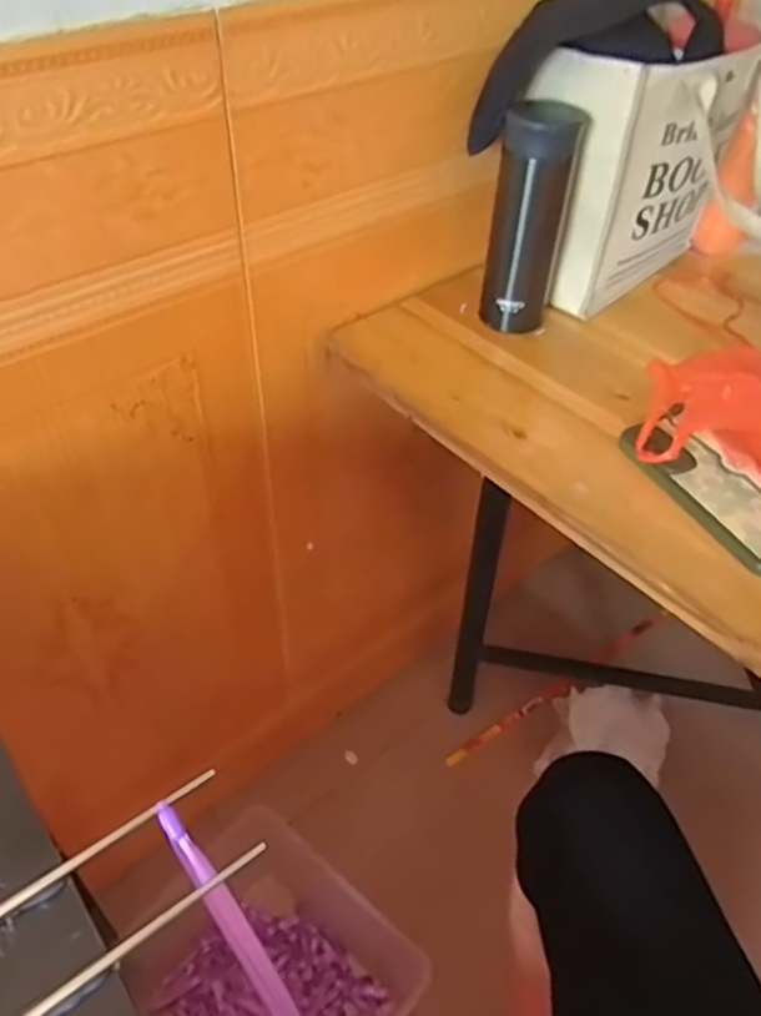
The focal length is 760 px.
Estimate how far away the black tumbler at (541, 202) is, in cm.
69.3
